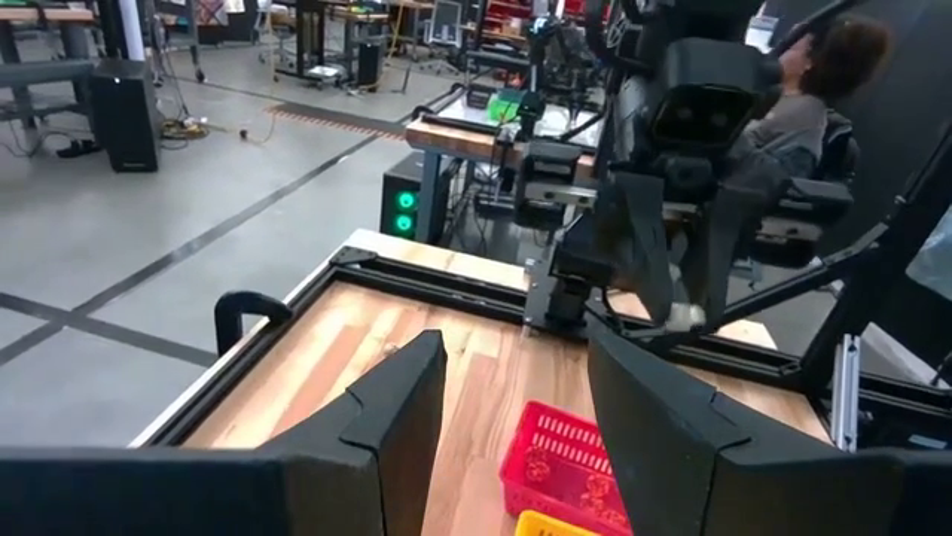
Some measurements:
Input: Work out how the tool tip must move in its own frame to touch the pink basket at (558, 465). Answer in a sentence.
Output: To bring the fingertips to the pink basket at (558, 465), the gripper must move 7.3 centimetres to the right, 31.3 centimetres down and 31.5 centimetres forward.
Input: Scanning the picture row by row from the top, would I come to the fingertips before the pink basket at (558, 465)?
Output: Yes.
